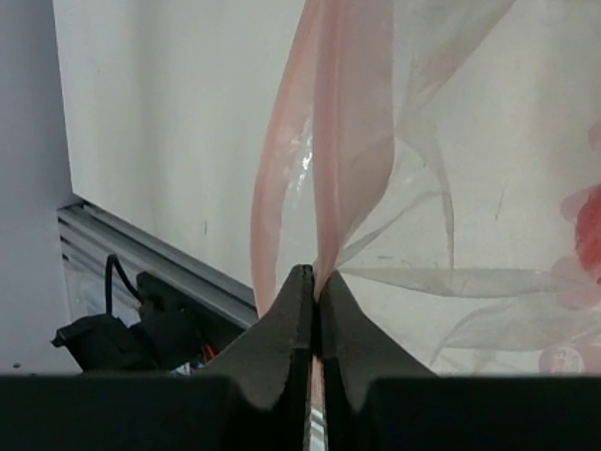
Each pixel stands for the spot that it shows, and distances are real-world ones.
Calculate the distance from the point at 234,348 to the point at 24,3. 72.2 cm
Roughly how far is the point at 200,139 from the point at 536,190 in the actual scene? 31.7 cm
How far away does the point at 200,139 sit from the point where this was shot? 53.1 cm
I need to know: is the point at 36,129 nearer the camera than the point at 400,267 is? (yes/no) no
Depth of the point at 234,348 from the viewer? 9.0 cm
